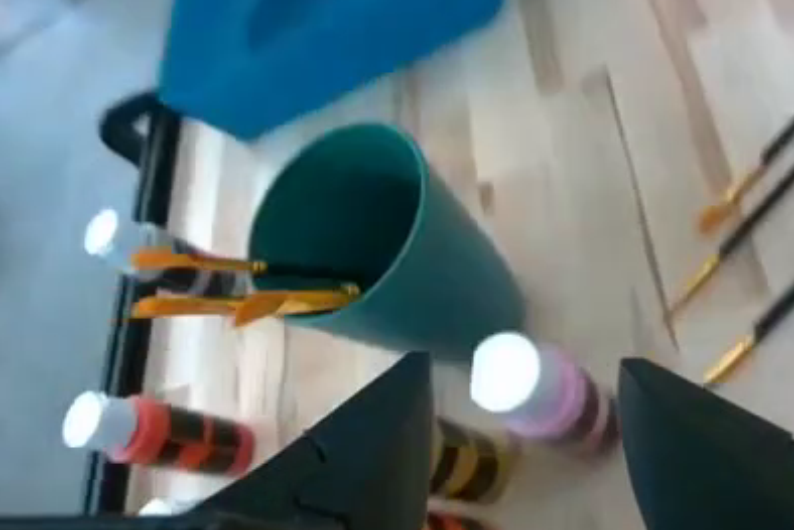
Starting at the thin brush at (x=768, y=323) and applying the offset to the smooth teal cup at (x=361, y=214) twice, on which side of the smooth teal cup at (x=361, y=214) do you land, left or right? left
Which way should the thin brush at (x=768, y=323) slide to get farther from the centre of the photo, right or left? right
